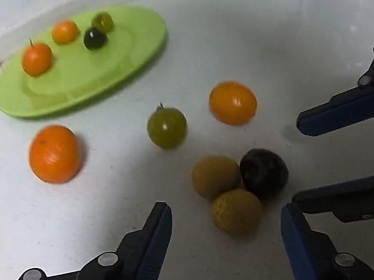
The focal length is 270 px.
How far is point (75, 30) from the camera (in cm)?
29.0
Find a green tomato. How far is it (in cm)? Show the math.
Position in the image: (166, 127)
Opposite edges: (155, 145), (178, 109)
Size in pixels = √((178 − 155)² + (145 − 109)²) = 43 px
Actual size ≈ 2.8 cm
Depth = focal length × actual size ÷ size in pixels = 270 × 2.8 ÷ 43 = 17.6 cm
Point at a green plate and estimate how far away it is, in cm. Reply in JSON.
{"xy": [124, 58], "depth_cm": 25.7}
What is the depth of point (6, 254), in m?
0.128
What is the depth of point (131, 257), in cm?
7.7
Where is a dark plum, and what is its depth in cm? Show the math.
Position in the image: (264, 174)
Opposite edges: (242, 157), (283, 188)
Size in pixels = √((283 − 242)² + (188 − 157)²) = 51 px
Actual size ≈ 3.0 cm
Depth = focal length × actual size ÷ size in pixels = 270 × 3.0 ÷ 51 = 15.9 cm
